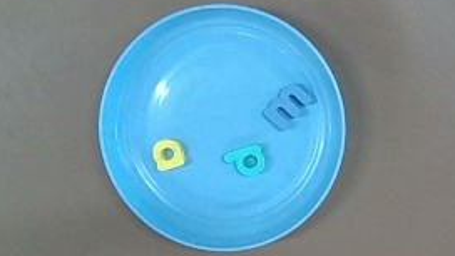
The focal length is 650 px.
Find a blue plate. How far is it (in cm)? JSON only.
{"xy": [221, 119], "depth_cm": 53.8}
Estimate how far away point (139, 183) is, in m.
0.537
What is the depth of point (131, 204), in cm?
52.8
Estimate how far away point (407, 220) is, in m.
0.545
